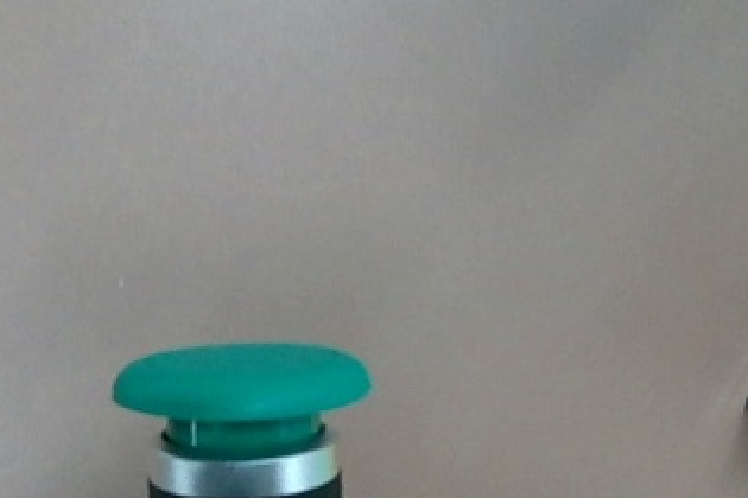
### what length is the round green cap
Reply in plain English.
3.4 centimeters, roughly.

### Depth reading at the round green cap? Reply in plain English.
I'd say 12.6 centimeters.

